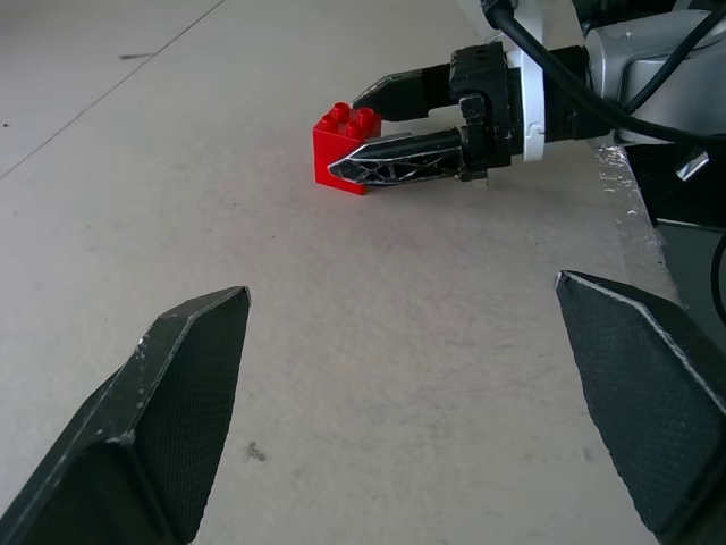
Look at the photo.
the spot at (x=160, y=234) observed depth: 10 inches
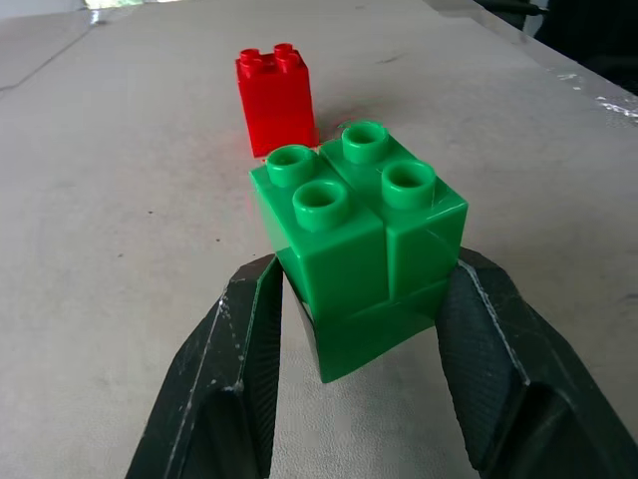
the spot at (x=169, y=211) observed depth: 7 inches
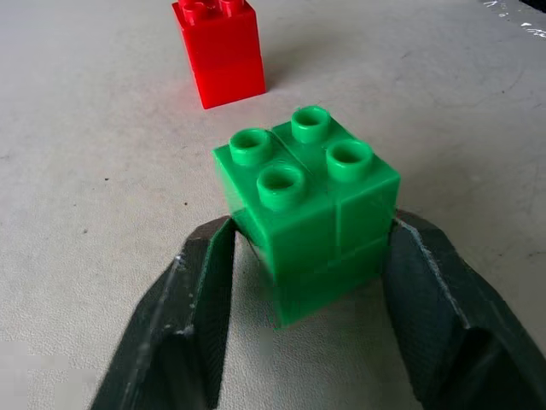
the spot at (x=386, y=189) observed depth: 3 inches
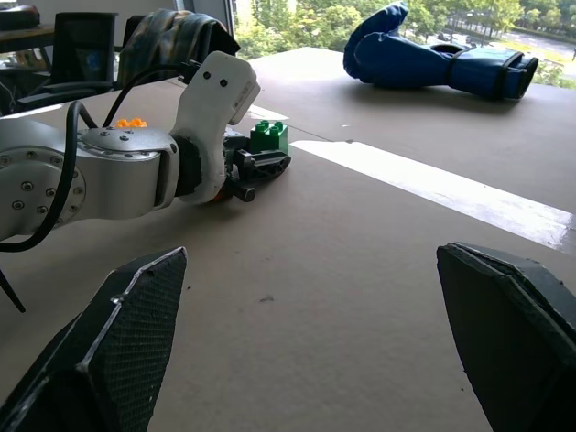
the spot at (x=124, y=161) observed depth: 9 inches
